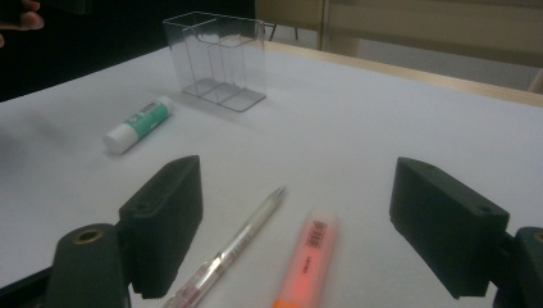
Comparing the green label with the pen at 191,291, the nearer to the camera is the pen.
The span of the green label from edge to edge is 23 mm.
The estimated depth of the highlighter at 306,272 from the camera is 180 mm.
